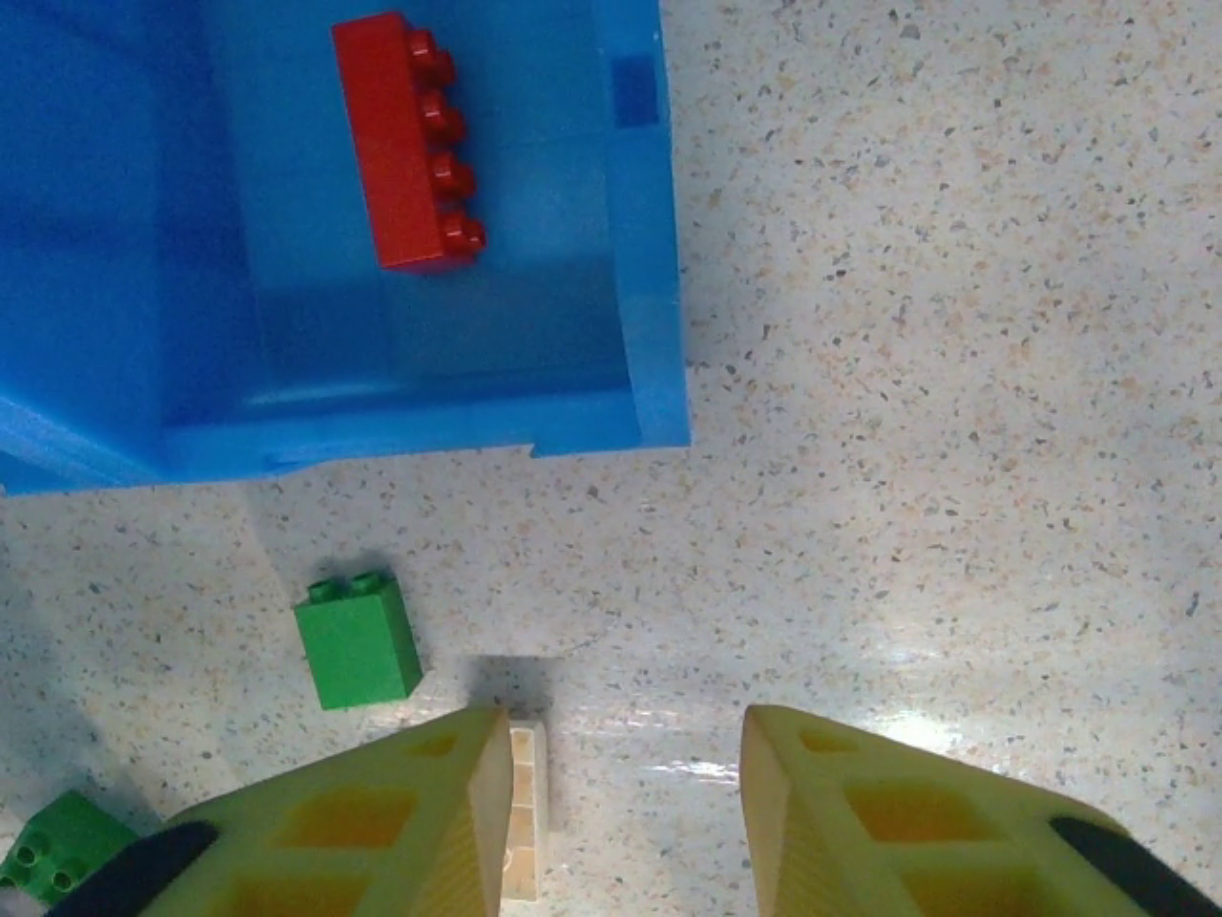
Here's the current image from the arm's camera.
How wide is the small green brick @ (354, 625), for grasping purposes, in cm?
3.4cm
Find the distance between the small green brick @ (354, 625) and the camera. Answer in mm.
246mm
